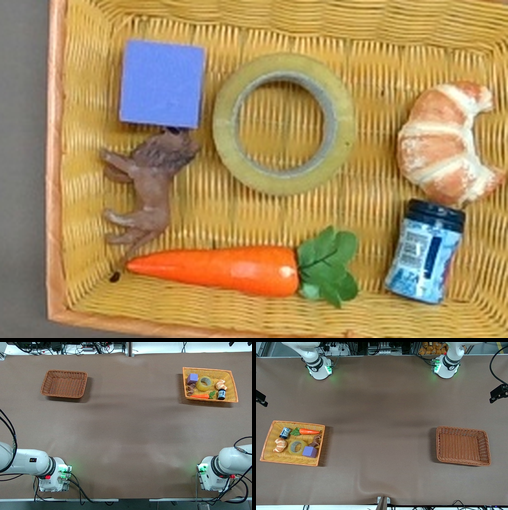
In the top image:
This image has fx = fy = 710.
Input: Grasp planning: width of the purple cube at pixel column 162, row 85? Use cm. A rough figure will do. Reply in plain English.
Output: Somewhere near 6 centimeters.
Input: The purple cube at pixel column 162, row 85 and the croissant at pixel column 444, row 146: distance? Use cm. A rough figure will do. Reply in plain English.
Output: Straight line: 22 centimeters.
